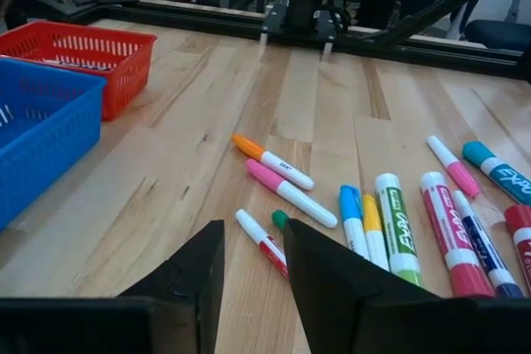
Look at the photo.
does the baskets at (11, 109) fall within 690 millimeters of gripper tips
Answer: Yes.
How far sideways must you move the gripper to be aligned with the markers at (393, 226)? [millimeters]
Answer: Right by 101 millimeters.
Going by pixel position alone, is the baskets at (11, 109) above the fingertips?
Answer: Yes.
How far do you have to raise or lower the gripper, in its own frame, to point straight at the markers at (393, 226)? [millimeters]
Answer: Down by 47 millimeters.
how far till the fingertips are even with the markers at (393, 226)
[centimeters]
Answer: About 9.5 centimeters.
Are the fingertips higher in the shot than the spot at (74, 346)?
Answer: Yes.
